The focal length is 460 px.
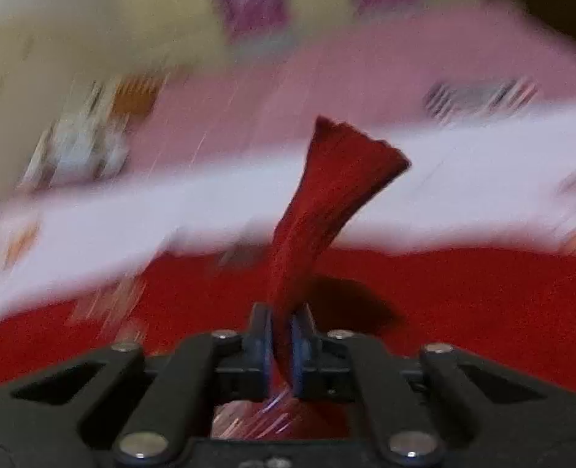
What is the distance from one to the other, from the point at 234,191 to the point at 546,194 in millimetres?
293

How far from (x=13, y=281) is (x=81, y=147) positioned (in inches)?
42.69

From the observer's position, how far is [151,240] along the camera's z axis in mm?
429

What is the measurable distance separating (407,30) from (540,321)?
162.2 cm

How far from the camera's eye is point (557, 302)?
0.730ft

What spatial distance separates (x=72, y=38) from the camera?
6.258 feet

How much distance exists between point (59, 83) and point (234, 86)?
0.816 meters

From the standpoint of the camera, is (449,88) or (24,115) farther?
(24,115)

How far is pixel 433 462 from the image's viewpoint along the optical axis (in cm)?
5.5

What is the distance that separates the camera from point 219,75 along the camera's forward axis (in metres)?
2.071

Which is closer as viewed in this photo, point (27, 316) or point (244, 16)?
point (27, 316)

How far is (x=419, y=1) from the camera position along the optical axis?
2199 millimetres

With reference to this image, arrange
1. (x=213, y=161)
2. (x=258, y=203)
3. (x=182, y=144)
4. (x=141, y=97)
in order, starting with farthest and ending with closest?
(x=141, y=97), (x=182, y=144), (x=213, y=161), (x=258, y=203)

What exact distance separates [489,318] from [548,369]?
47 millimetres

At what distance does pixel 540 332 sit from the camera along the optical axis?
0.212m

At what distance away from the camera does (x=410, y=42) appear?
1.451 m

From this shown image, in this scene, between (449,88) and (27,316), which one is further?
(449,88)

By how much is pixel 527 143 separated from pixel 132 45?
2.655 metres

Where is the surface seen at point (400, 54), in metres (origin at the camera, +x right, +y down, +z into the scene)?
(0.365, -0.577, 1.369)

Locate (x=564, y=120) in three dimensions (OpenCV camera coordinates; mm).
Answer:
(273, -107, 381)

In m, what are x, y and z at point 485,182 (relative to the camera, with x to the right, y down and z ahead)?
(0.161, -0.040, 0.347)

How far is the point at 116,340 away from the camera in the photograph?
321mm

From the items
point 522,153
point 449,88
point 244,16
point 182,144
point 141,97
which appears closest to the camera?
point 522,153
